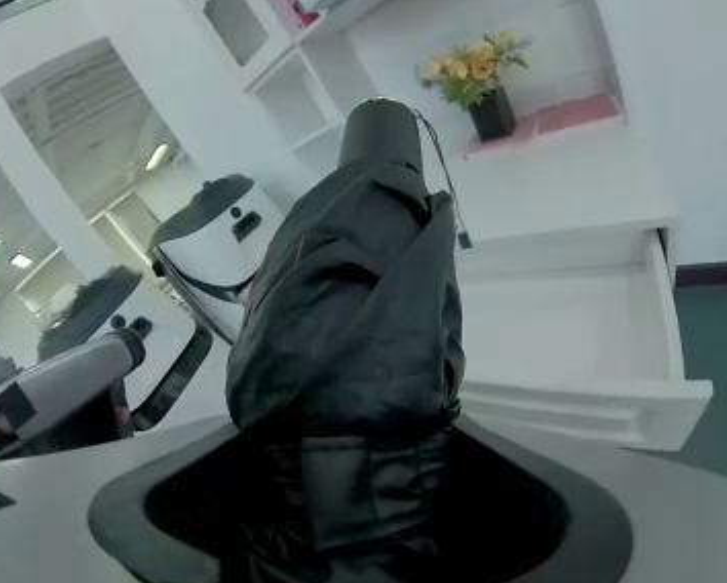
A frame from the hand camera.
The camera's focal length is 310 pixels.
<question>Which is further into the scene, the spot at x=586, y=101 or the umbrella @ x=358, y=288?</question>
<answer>The spot at x=586, y=101.</answer>
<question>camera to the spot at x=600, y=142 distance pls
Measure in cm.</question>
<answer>Approximately 49.7 cm.</answer>
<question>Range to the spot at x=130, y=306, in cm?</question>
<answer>Approximately 96.8 cm.</answer>
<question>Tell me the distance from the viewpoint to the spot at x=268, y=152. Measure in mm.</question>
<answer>Approximately 1409 mm.</answer>
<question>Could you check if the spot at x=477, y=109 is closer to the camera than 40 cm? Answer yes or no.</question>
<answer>No.</answer>
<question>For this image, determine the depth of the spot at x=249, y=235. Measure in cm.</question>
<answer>Approximately 130.8 cm.</answer>
